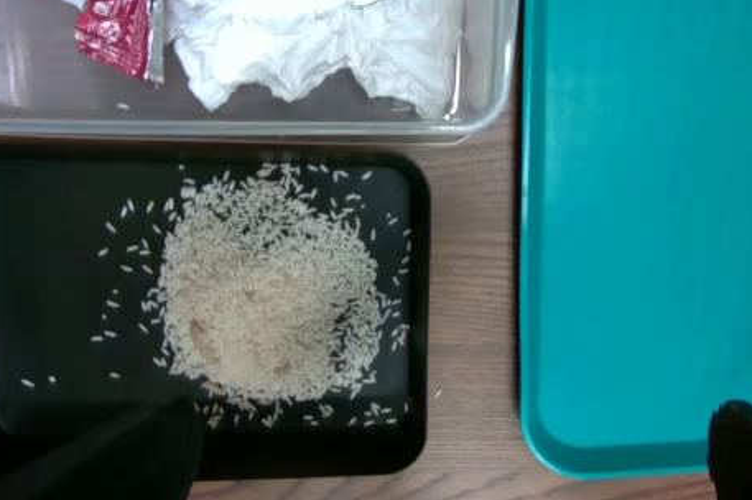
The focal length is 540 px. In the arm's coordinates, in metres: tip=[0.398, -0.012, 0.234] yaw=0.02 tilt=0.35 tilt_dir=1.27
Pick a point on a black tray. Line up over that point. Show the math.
Black tray: pixel (45, 194)
Where the gripper would land: (412, 238)
Gap right in the image ≈ -0.211 m
Gap up in the image ≈ 0.026 m
Image right, in the arm's axes = (cos(yaw), sin(yaw)) = (cos(0.02), sin(0.02)) = (1.000, 0.020)
Image up, in the arm's axes = (-sin(yaw), cos(yaw)) = (-0.020, 1.000)
Move = gap right × image right + gap up × image up = -0.211 × (1.000, 0.020) + 0.026 × (-0.020, 1.000) = (-0.212, 0.022) m
New position = tip + move = (0.398, -0.012) + (-0.212, 0.022) = (0.186, 0.010) m
Distance to move = √((-0.212)² + 0.022²) = 0.213 m
Already lined up (within 0.02 m)? 0.213 ≥ 0.02, so no
